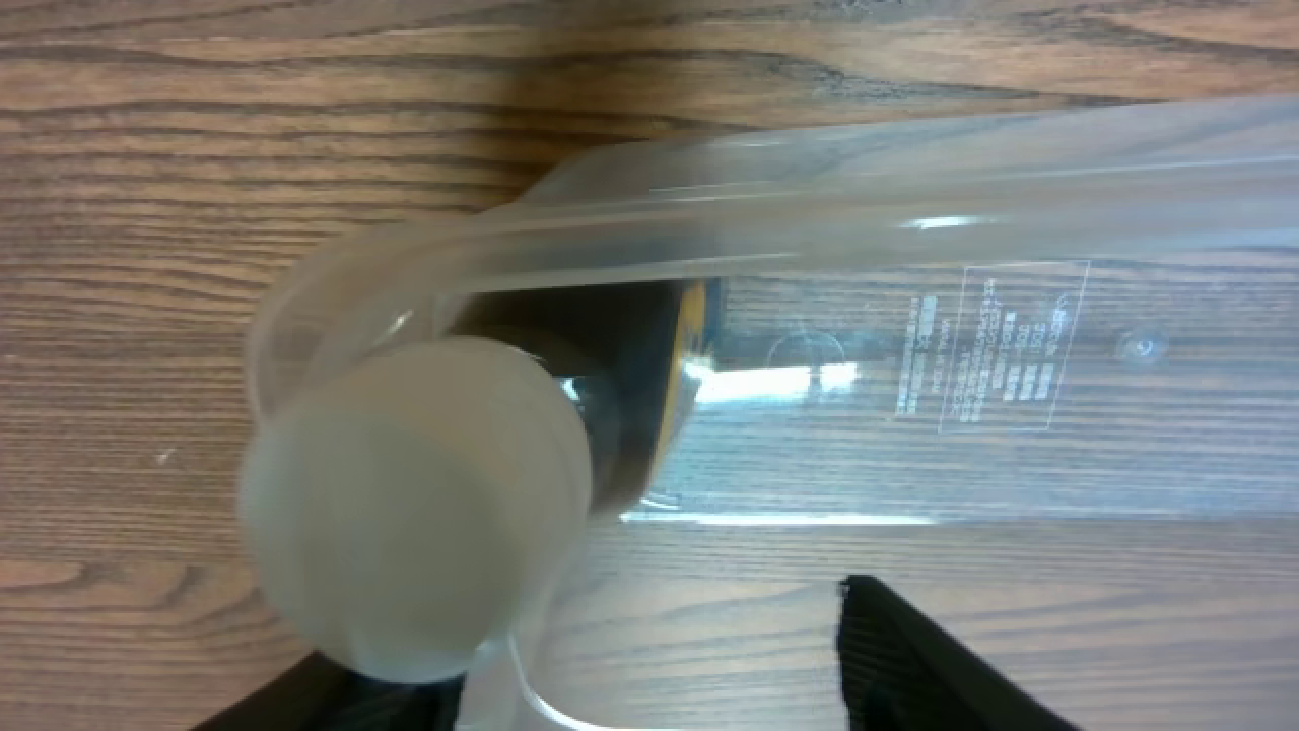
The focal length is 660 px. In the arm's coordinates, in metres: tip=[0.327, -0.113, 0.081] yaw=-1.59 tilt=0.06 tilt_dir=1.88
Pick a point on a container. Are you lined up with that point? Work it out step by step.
Container: at (999, 374)
Where the gripper would land: (669, 341)
Offset right in the image: about 0.088 m
Offset up in the image: about -0.006 m
Image right, in the arm's axes = (cos(yaw), sin(yaw)) = (cos(-1.59), sin(-1.59)) = (-0.019, -1.000)
Image up, in the arm's axes = (-sin(yaw), cos(yaw)) = (1.000, -0.019)
Move = offset right * image right + offset up * image up = 0.088 * (-0.019, -1.000) + (-0.006) * (1.000, -0.019) = (-0.008, -0.088) m
New position = tip + move = (0.327, -0.113) + (-0.008, -0.088) = (0.319, -0.201) m
Distance to move = sqrt((-0.008)^2 + (-0.088)^2) = 0.088 m
Lined up (within 0.02 m)? 0.088 >= 0.02, so no
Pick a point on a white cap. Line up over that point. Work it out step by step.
White cap: at (417, 484)
Where the gripper would land: (669, 341)
Offset right in the image: about -0.020 m
Offset up in the image: about 0.036 m, ignoring height (the point only appears below the landing spot because of the viewpoint)
Image right, in the arm's axes = (cos(yaw), sin(yaw)) = (cos(-1.59), sin(-1.59)) = (-0.019, -1.000)
Image up, in the arm's axes = (-sin(yaw), cos(yaw)) = (1.000, -0.019)
Move = offset right * image right + offset up * image up = -0.020 * (-0.019, -1.000) + 0.036 * (1.000, -0.019) = (0.036, 0.019) m
New position = tip + move = (0.327, -0.113) + (0.036, 0.019) = (0.363, -0.094) m
Distance to move = sqrt(0.036^2 + 0.019^2) = 0.041 m
Lined up to begin with (within 0.02 m)? 0.041 >= 0.02, so no
